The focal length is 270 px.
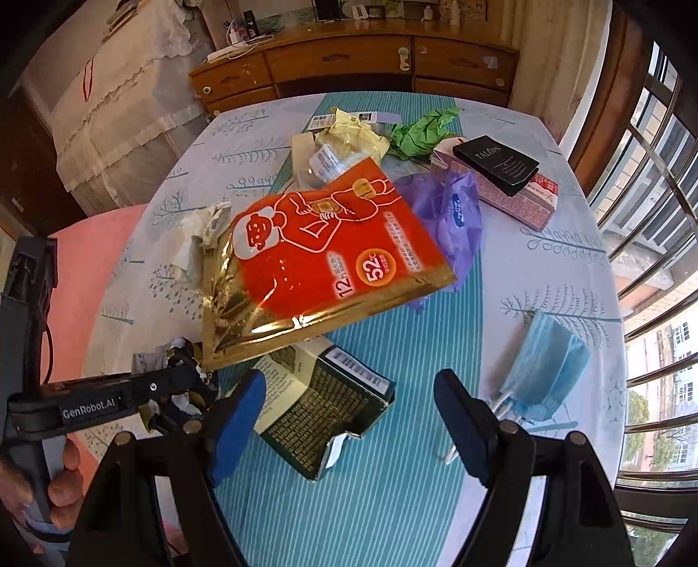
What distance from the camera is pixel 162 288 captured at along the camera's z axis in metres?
0.25

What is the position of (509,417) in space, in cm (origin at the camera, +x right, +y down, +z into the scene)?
(12.2, 8.9, 16.3)

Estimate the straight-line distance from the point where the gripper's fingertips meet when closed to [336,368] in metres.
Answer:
0.02

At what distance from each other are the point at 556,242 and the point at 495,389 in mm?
173

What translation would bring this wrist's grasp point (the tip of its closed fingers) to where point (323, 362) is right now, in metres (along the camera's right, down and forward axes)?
(-0.016, -0.002, 0.018)

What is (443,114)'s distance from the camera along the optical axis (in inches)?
9.56

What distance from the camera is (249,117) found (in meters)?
0.39

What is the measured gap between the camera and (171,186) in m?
0.33

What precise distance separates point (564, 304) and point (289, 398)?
250mm

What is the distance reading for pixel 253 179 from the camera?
298mm

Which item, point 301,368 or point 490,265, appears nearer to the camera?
point 301,368

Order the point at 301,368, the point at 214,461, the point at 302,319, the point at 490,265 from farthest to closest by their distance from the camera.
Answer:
the point at 490,265, the point at 301,368, the point at 302,319, the point at 214,461

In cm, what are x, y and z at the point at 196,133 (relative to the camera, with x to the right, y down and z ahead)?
(-69.5, -75.7, 88.6)

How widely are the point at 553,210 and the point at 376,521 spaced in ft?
1.00

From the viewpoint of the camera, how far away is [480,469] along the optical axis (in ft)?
0.21

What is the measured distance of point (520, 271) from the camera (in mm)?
208

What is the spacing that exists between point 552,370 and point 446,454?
0.10 meters

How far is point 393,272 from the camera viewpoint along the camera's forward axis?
0.453ft

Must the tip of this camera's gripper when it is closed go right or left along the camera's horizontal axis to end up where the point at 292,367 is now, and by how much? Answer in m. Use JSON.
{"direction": "left", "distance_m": 0.040}

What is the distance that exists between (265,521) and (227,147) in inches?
19.25

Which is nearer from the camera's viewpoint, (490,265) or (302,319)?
(302,319)

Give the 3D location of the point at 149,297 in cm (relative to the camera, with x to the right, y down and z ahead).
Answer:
(-23.6, -0.3, 24.9)

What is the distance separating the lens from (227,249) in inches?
6.44

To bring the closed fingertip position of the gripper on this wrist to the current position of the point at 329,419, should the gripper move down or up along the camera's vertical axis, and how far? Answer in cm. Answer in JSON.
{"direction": "down", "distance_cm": 4.3}

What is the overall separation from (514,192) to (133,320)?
425 millimetres

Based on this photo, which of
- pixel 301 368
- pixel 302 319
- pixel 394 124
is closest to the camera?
pixel 302 319

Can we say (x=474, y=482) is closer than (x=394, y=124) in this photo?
Yes
